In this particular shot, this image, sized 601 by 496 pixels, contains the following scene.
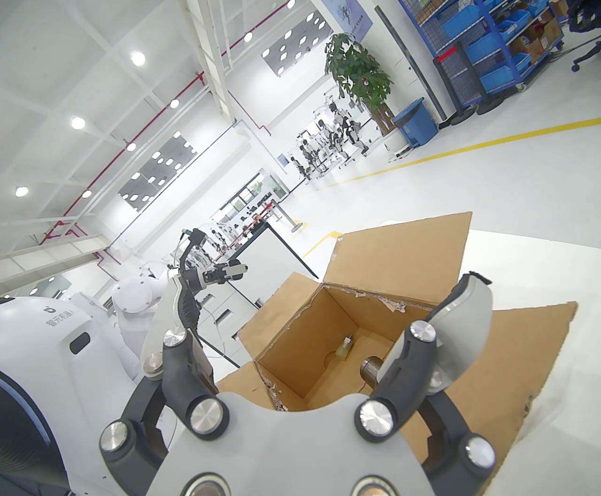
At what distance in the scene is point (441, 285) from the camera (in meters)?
0.267

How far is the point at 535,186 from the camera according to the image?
4.384 feet

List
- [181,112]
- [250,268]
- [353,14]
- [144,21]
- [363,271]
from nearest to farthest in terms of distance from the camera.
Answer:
1. [363,271]
2. [250,268]
3. [353,14]
4. [144,21]
5. [181,112]

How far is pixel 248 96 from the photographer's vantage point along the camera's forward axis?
5.658 meters

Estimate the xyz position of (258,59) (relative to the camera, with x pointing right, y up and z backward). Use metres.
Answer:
(-1.098, 4.669, -5.513)

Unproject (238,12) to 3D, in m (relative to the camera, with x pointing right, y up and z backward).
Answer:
(-1.305, 4.819, -4.401)

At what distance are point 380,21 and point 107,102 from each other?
4.744m

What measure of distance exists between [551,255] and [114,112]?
6241 mm

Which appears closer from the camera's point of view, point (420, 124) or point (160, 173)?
point (420, 124)

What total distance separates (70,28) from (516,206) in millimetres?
5386

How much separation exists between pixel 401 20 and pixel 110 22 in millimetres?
4059

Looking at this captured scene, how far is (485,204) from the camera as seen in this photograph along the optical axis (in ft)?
5.060

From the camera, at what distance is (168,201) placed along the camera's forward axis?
5.578m

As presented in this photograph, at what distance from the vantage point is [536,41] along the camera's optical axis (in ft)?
6.957

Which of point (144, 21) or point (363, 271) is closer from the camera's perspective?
point (363, 271)

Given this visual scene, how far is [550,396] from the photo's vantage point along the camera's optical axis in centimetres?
26.5

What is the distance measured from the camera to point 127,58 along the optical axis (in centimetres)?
363.2

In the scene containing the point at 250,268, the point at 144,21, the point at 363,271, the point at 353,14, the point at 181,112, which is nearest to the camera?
the point at 363,271

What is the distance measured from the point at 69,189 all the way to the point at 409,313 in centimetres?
698.9

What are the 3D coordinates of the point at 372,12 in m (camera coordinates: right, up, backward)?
(0.743, 2.488, -2.280)

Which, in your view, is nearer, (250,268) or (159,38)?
(250,268)

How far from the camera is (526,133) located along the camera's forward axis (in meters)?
1.746

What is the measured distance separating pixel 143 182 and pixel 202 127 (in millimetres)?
2011
